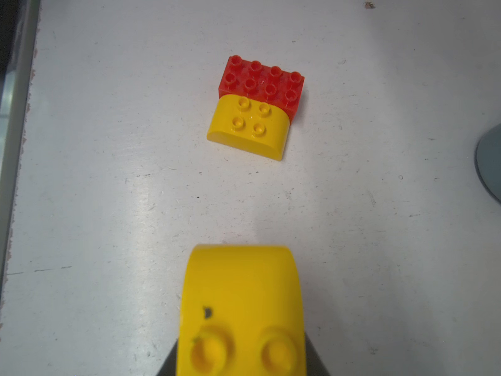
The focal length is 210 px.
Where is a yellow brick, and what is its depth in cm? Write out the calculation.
Pixel: (249, 124)
Opposite edges: (213, 114), (286, 136)
Apparent size = √((286 - 213)² + (136 - 114)²) = 76 px
Physical size ≈ 5.9 cm
Distance = focal length · physical size / apparent size = 210 · 5.9 / 76 = 16.3 cm
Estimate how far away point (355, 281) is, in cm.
15.0
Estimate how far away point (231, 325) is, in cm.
6.3
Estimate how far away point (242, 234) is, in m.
0.16
